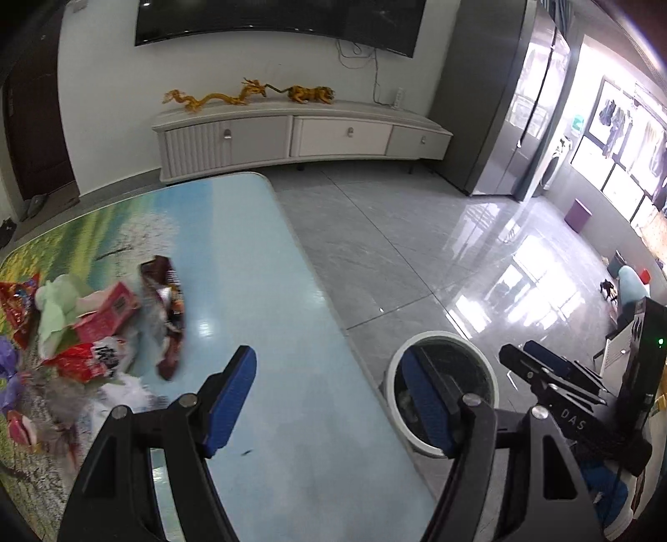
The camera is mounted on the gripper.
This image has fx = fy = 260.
Q1. Camera distance of the surface at (389, 128)? Measure in mm. Roughly is fine.
A1. 1245 mm

Q2. camera to the table @ (259, 292) distance pls
Measure in mm. Roughly is fine.
A2. 229 mm

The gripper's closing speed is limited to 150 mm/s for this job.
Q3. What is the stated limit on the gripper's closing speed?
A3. The gripper's closing speed is limited to 150 mm/s.

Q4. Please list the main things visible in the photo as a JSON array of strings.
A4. ["table with a printed cover", "crumpled wrappers", "waste bin", "television", "low cabinet", "golden dragon figurine", "golden animal figurine", "refrigerator", "hanging clothes", "black gripper fingers with blue pads"]

Q5. The surface at (543, 222) is further than the surface at (462, 290) by how much? Measure in mm. Roughly is fine.
A5. 872 mm

Q6. Estimate the true distance between the surface at (462, 290) and the table @ (259, 292). Measure in mm. Roughly is fine.
A6. 961 mm

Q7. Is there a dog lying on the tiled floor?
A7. No, there is no dog lying on the tiled floor.

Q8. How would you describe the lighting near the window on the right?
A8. Bright and overexposed daylight

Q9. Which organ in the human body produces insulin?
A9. The pancreas

